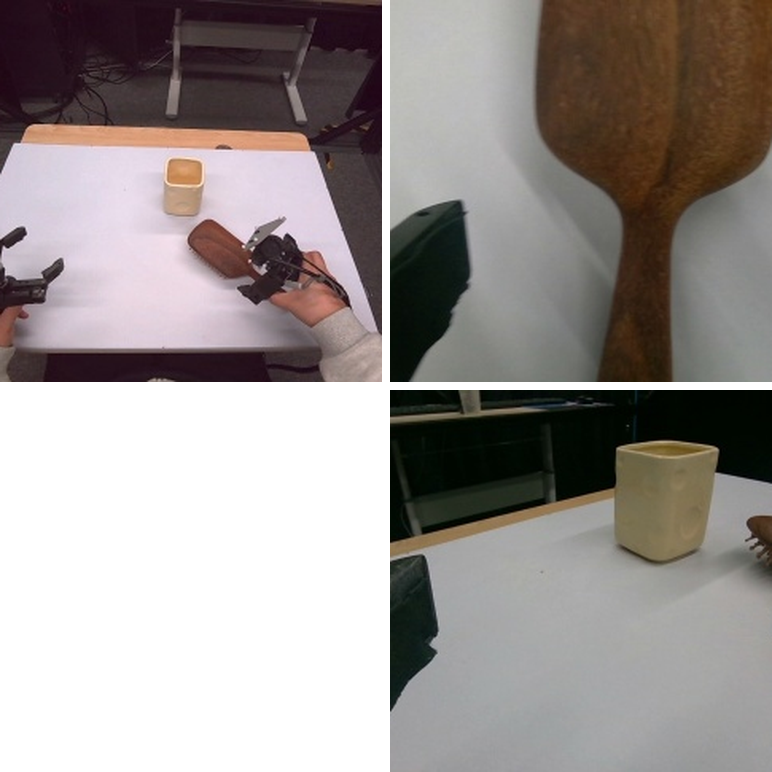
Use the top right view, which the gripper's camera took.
The nearer to the camera, of the surface at <667, 109> and the surface at <502, 354>, is the surface at <667, 109>.
The estimated depth of the surface at <686, 299> from the camera is 13.7 centimeters.
The wooden hairbrush at <659, 120> has a depth from the camera of 10.0 centimeters.
Along the camera's viewing axis, the surface at <628, 261> is 11.0 centimeters out.
From the viewpoint, the surface at <443, 195> is farther than the surface at <646, 362> by approximately 3.7 centimeters.
The z-distance from the camera to the surface at <483, 252> is 14.0 centimeters.
